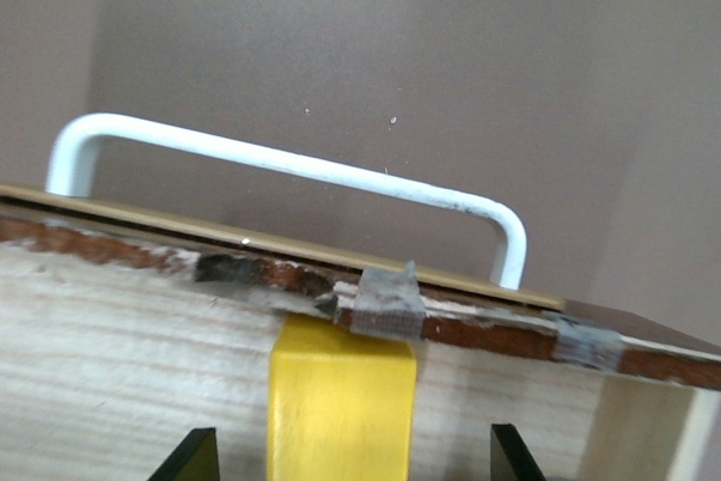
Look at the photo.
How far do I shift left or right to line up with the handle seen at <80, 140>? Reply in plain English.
Looks like 0.09 m to the left.

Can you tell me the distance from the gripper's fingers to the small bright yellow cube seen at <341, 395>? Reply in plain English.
The gap is 0.03 m.

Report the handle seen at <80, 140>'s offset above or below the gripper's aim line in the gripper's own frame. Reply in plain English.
Moving 0.10 m up aligns it.

